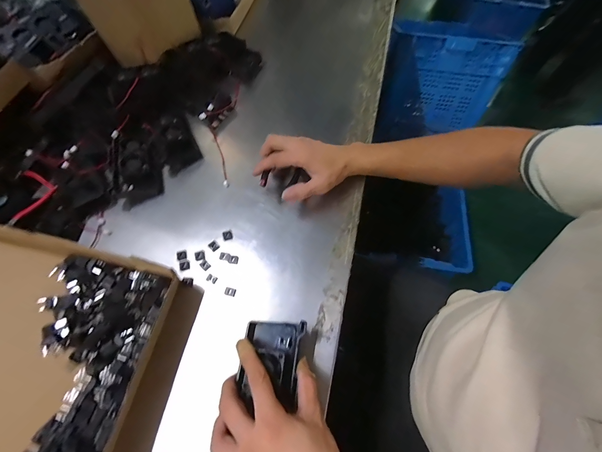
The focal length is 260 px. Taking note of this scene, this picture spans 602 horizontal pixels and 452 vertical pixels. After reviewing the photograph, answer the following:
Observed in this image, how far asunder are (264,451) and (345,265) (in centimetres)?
21.7

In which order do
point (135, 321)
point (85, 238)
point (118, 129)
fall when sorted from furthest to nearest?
point (118, 129)
point (85, 238)
point (135, 321)

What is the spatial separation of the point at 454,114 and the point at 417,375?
1023 millimetres

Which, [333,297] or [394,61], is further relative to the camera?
[394,61]

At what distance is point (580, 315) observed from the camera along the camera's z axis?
220mm

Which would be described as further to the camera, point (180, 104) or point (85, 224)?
point (180, 104)

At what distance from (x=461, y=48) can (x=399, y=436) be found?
3.619 feet

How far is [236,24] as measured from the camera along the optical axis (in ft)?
2.286

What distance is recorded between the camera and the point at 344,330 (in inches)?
21.45

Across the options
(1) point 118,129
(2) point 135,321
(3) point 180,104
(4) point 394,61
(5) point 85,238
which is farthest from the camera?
(4) point 394,61

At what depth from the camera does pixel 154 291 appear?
33.5 cm

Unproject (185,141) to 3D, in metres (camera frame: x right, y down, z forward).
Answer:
(-0.201, -0.147, 0.456)

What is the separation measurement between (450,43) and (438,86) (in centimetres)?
13.7

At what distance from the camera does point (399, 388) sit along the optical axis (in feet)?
1.521

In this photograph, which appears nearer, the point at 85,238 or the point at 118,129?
the point at 85,238

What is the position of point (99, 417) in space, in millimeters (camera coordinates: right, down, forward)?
(-222, 211, 289)

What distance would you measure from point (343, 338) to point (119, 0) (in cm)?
69.1

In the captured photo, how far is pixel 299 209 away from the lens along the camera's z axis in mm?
405

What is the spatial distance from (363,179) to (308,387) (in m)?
0.297

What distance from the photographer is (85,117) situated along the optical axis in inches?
17.15

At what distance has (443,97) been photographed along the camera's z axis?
1007mm

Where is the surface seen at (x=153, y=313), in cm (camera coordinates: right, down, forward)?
(-17.9, 10.6, 31.9)

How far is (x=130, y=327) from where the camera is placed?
31.3cm
